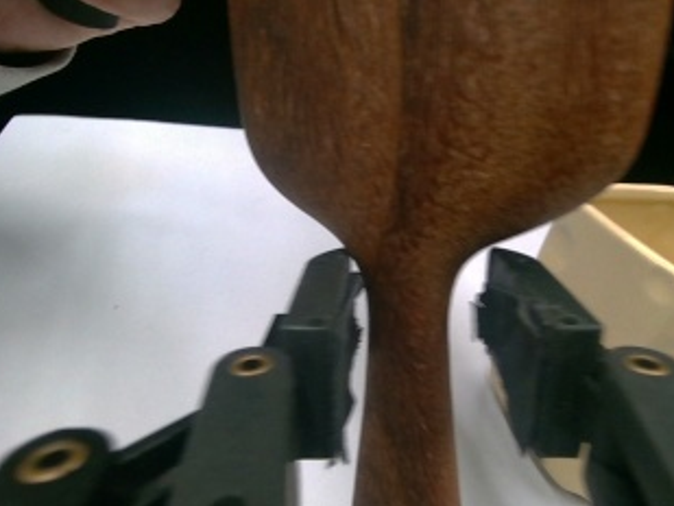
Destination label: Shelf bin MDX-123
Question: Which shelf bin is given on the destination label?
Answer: MDX-123

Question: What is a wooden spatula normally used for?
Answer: It is used for stirring, turning or scraping food while cooking.

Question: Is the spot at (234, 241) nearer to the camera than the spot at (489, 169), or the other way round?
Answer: the spot at (489, 169)

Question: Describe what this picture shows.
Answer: A brown wooden utensil with a wide flat head sits between two black gripper jaws, with a white surface behind it, a cream container on the right and part of a hand at the top left.

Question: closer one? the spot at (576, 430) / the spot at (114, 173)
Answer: the spot at (576, 430)

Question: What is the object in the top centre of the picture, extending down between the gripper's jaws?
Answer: A wooden spatula

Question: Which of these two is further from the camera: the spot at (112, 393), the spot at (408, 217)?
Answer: the spot at (112, 393)

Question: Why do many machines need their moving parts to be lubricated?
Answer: Lubrication reduces friction and wear between parts that rub together.

